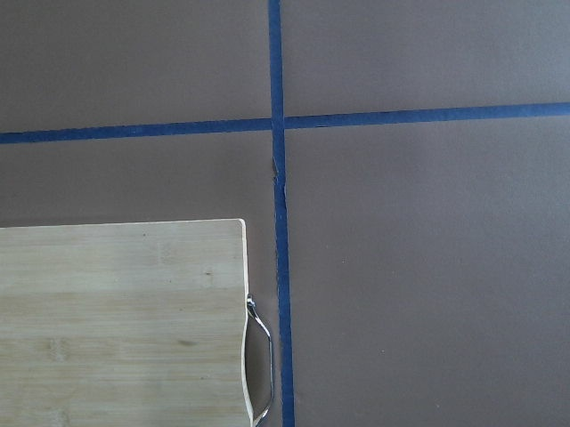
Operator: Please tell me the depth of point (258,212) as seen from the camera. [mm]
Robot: ~346 mm
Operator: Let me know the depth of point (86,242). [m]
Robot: ~0.340 m
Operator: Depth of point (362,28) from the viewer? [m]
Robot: ~0.344 m
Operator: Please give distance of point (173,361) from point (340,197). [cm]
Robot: ~19.2 cm
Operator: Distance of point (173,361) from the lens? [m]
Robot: ~0.335 m
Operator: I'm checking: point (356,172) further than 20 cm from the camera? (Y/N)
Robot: Y
